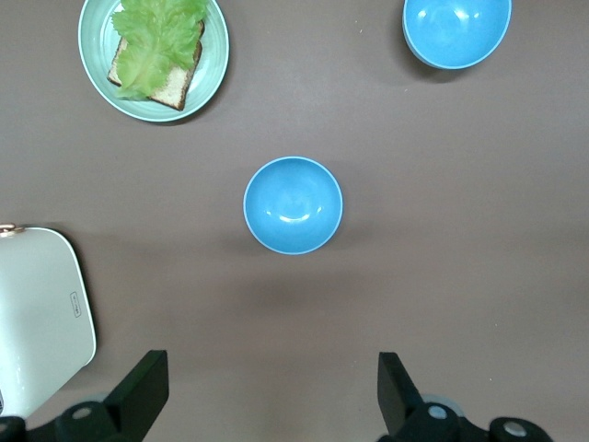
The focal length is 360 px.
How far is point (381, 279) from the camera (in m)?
0.56
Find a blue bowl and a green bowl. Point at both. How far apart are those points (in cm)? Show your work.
Blue bowl: pixel (293, 202), depth ~ 52.1 cm
Green bowl: pixel (98, 39), depth ~ 48.5 cm
Difference in the image plane ~ 34.6 cm
Depth difference = 52.1 - 48.5 = 3.6 cm
Distance = sqrt(difference in the image plane**2 + depth difference**2) = sqrt(34.6**2 + 3.6**2) = 34.8 cm
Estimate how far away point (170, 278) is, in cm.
55.7
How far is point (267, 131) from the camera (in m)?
0.52
